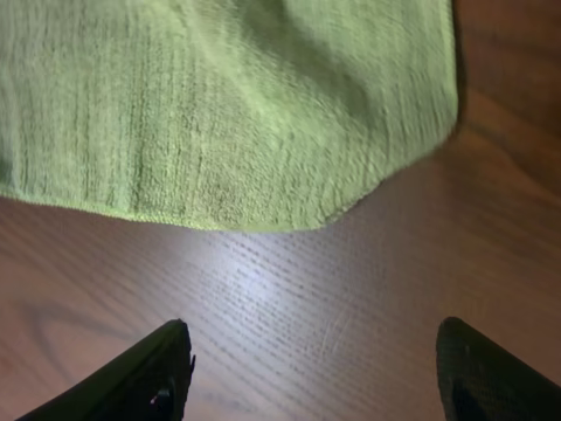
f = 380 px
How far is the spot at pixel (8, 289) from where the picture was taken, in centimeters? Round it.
Approx. 29 centimeters
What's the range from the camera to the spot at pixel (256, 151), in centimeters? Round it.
Approx. 20 centimeters
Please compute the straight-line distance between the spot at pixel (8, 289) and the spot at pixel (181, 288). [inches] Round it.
Approx. 6 inches
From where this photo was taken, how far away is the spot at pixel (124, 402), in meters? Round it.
Approx. 0.07 meters
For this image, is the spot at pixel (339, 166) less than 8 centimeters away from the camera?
No
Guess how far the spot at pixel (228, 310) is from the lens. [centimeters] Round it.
Approx. 22 centimeters
